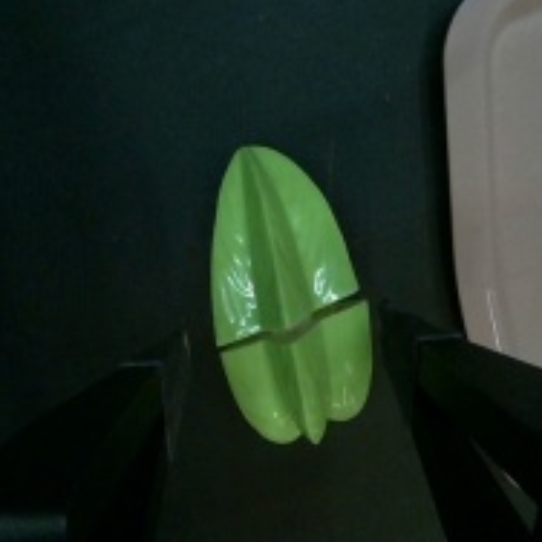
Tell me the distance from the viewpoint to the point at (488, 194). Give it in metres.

0.157 m.

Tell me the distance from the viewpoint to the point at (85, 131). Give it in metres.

0.165 m.

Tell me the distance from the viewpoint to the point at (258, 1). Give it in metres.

0.152 m.

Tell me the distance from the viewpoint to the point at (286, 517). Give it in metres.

0.187 m.

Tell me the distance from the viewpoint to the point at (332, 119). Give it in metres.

0.157 m.

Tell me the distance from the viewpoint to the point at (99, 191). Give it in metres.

0.169 m.

